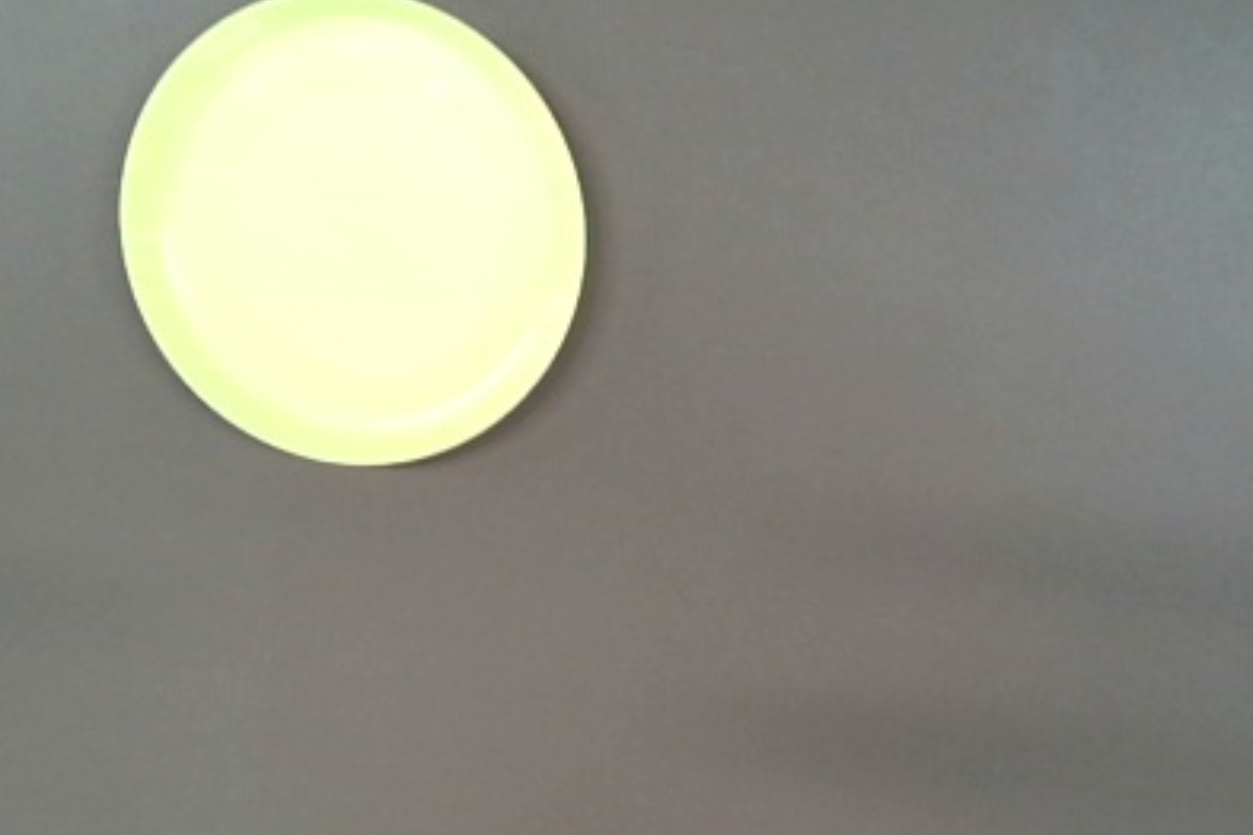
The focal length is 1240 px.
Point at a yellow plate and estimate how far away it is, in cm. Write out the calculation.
Pixel: (358, 227)
Opposite edges: (180, 54), (525, 399)
Apparent size = √((525 − 180)² + (399 − 54)²) = 488 px
True size ≈ 18.8 cm
Depth = focal length × true size ÷ apparent size = 1240 × 18.8 ÷ 488 = 47.8 cm
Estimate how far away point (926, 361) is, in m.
0.529
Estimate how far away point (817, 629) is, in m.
0.564
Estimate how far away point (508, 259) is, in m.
0.510
